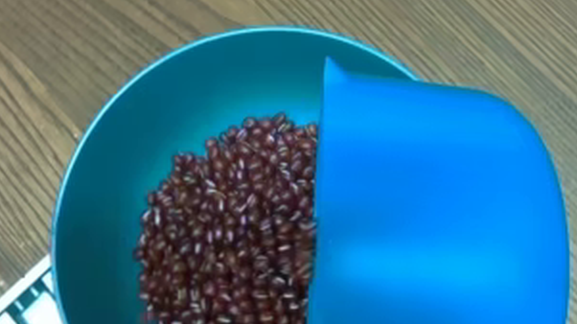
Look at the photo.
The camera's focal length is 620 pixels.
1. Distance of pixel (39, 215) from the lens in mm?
345 millimetres.
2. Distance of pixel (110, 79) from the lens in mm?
359 millimetres.
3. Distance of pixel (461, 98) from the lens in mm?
123 millimetres.
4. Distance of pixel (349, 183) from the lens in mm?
104 millimetres.
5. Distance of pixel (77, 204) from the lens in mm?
250 millimetres.
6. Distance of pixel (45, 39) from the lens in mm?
366 millimetres.
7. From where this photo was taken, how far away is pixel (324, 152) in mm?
107 millimetres.
